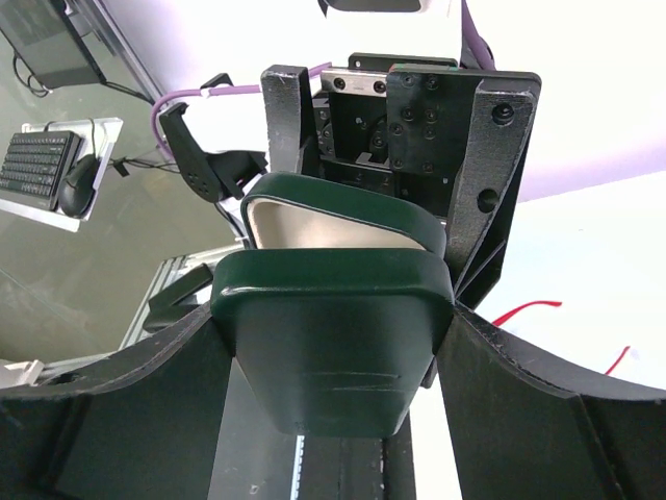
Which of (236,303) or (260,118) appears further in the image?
(260,118)

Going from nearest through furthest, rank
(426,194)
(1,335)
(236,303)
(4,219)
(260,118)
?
(236,303)
(426,194)
(260,118)
(4,219)
(1,335)

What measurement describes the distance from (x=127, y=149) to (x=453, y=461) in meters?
0.800

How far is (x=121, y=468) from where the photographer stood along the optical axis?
2.74 inches

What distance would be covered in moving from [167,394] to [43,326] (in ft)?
6.415

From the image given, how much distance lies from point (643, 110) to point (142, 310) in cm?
110.7

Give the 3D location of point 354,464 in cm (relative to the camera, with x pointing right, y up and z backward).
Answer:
(2.3, -28.9, -55.4)

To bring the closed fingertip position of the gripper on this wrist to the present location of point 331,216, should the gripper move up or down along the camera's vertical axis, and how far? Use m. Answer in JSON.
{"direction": "up", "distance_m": 0.029}

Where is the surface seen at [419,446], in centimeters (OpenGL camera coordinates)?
(11.1, -26.1, -54.7)

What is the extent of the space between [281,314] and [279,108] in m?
0.116

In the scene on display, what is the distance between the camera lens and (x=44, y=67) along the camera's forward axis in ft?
2.178

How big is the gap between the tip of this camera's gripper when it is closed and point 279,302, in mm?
39

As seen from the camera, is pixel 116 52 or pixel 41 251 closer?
pixel 116 52

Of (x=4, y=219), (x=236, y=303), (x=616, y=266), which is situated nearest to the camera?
(x=236, y=303)

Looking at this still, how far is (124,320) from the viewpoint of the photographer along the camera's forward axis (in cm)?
166.3

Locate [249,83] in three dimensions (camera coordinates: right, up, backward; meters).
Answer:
(-0.156, 0.298, -0.715)

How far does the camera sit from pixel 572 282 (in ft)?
2.086

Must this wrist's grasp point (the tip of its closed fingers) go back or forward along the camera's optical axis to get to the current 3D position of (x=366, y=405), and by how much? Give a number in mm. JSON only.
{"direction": "forward", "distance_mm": 20}

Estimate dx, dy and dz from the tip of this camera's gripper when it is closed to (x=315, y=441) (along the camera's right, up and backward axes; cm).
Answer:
(-3.1, -25.9, -44.6)

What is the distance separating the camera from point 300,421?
183 mm

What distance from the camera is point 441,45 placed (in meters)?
0.175

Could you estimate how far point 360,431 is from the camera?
19.0cm

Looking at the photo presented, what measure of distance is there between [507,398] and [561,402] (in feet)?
0.069

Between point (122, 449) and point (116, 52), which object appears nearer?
point (122, 449)

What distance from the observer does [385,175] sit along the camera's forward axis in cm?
21.2

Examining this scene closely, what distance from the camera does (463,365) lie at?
109mm

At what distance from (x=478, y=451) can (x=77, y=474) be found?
8.4 cm
